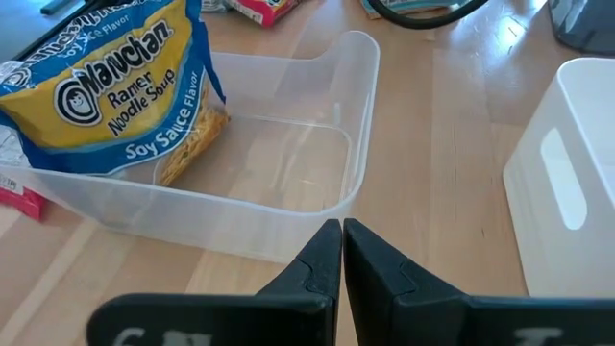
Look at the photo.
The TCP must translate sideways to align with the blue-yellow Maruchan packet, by 119 millimeters left.
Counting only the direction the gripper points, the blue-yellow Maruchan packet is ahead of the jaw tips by 73 millimeters.
